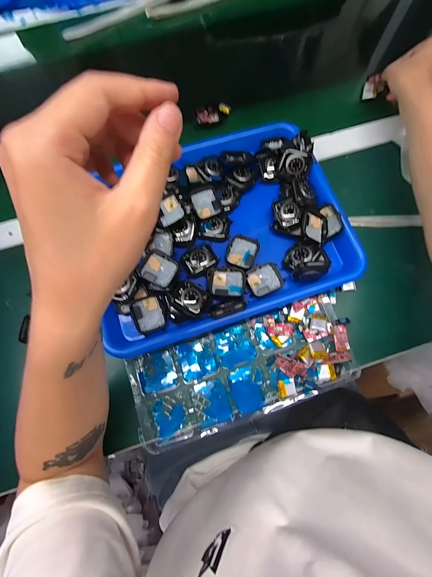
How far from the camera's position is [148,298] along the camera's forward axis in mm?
321

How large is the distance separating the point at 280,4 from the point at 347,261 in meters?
0.766

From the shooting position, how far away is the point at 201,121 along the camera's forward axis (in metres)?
0.420

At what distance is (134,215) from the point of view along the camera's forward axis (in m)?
0.122

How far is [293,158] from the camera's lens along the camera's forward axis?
34.9cm

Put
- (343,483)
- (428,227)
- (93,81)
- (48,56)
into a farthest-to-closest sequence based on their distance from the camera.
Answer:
(48,56) → (428,227) → (343,483) → (93,81)

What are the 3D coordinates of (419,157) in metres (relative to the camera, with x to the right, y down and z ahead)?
(0.247, -0.158, 0.324)

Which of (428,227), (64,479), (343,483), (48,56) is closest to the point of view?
(64,479)

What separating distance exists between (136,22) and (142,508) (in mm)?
1141

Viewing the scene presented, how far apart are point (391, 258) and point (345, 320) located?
12.0 cm

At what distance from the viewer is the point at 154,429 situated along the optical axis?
0.305m

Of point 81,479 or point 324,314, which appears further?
point 324,314

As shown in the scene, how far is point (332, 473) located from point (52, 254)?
30.0 cm

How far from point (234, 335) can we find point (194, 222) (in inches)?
6.00

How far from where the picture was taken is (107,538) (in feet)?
0.649

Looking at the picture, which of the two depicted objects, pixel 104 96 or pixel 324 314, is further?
pixel 324 314

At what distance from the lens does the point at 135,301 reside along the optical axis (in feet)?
1.050

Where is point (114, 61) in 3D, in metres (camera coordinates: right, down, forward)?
(-0.281, -0.625, 0.736)

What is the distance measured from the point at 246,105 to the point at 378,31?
43.2 centimetres

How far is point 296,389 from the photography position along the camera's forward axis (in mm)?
318

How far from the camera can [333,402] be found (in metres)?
0.406

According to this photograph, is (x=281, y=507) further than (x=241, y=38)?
No

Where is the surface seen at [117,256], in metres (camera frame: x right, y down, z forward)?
(-0.045, -0.015, 0.123)
